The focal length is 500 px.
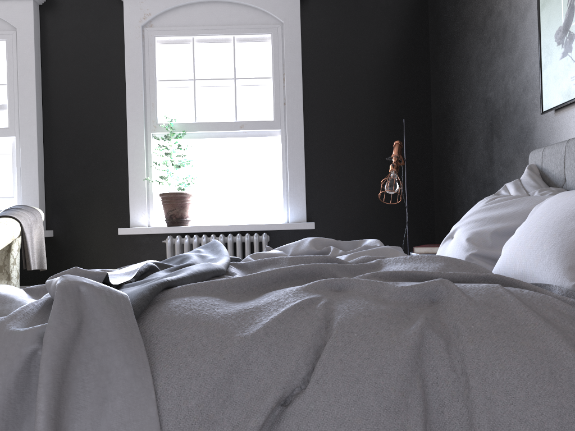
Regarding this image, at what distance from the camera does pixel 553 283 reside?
157 centimetres

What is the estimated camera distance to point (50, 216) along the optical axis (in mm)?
5309

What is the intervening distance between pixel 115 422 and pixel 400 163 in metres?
3.49

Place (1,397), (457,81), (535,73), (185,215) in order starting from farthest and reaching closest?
(185,215), (457,81), (535,73), (1,397)

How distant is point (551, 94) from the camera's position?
293 centimetres

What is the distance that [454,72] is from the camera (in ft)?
15.3

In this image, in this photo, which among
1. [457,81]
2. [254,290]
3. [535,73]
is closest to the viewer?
[254,290]

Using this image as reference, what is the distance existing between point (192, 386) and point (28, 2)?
543cm

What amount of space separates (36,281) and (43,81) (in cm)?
214

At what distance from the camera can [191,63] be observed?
5252mm

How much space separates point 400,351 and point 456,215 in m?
3.77

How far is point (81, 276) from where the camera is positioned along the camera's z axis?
140 cm

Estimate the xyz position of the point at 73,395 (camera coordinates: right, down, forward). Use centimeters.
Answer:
(-47, 38, 110)

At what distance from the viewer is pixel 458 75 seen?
455 cm

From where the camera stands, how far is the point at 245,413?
115 centimetres

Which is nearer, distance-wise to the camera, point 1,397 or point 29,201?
point 1,397

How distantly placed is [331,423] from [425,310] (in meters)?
0.44

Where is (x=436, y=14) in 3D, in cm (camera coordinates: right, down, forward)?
(153, -217, 513)

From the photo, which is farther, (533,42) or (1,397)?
(533,42)

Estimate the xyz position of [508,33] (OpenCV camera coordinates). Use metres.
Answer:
(1.58, -1.37, 3.56)

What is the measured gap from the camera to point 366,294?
1.44m

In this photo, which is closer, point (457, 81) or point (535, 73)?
point (535, 73)

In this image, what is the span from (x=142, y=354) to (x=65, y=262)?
4.60 meters
